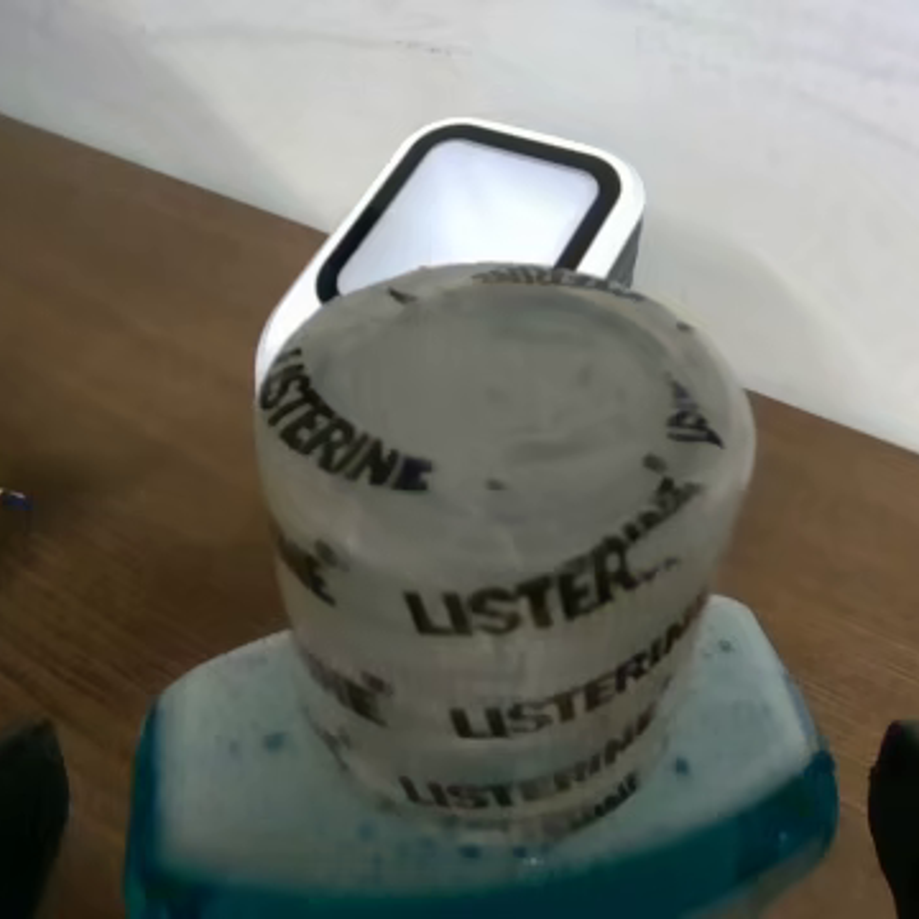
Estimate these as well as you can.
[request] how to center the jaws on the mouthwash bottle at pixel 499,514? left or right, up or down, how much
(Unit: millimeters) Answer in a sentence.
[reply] Lining up the fingers on the mouthwash bottle at pixel 499,514 means moving them 2 millimetres right and 49 millimetres up.
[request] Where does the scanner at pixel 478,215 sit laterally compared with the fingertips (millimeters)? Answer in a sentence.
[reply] The arm's lateral step to align the jaws with the scanner at pixel 478,215 is 3 millimetres right.
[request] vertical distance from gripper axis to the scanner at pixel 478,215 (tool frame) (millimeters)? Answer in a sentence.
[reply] The gripper's vertical error to the scanner at pixel 478,215, expressed in its own frame, is 31 millimetres up.
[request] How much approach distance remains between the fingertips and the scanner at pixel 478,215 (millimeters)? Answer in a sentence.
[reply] The approach depth from the fingertips to the scanner at pixel 478,215 is about 201 millimetres.
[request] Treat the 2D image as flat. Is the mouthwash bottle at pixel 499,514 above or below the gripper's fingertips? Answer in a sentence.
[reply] The mouthwash bottle at pixel 499,514 appears above the gripper's fingertips in the 2D image.
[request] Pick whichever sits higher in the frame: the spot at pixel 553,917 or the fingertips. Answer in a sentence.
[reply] The fingertips are higher in the frame.
